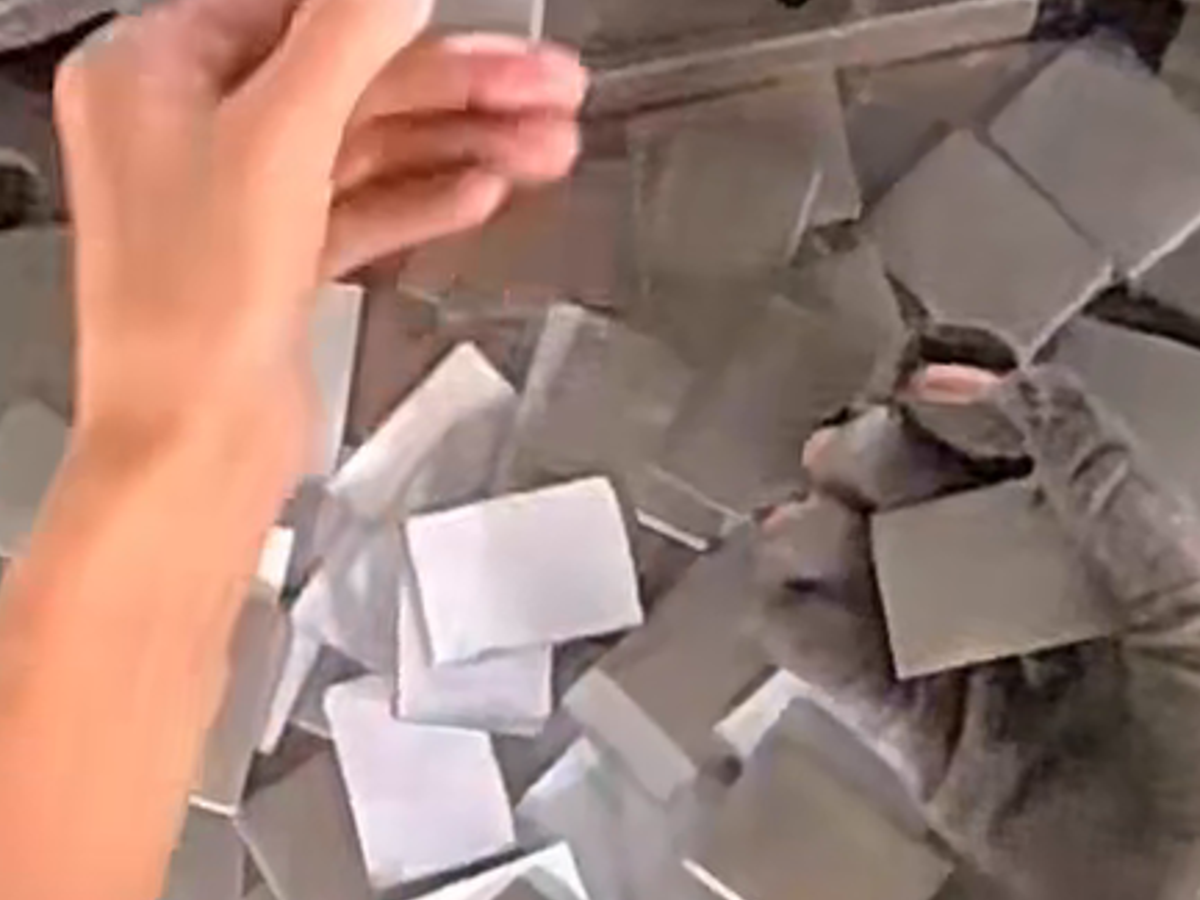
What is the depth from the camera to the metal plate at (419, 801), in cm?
44.9
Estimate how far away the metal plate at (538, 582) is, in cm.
44.4
